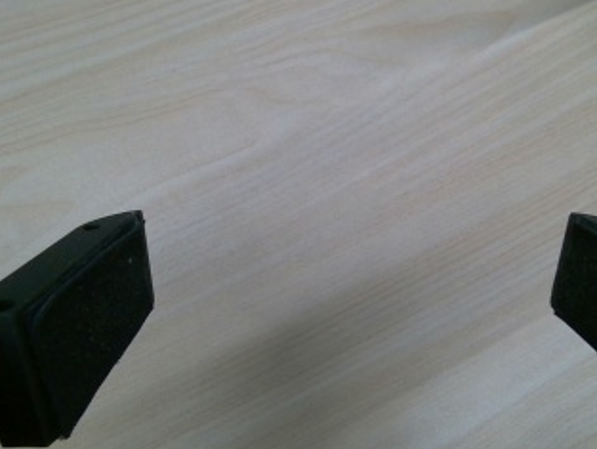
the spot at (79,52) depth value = 17.5 cm
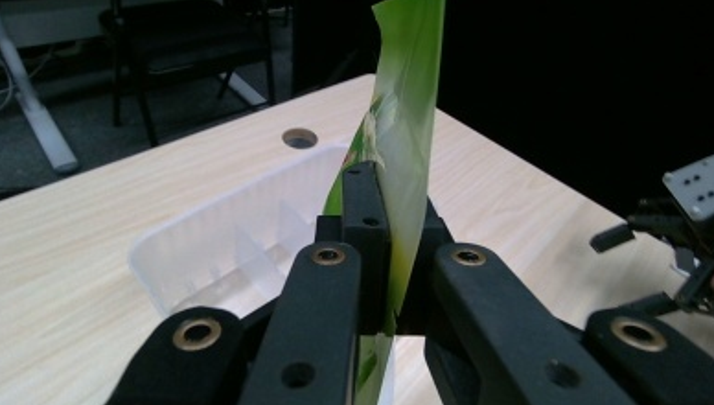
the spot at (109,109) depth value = 155.3 cm
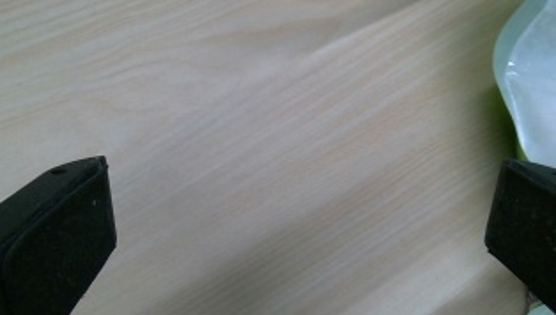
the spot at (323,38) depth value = 19.0 cm
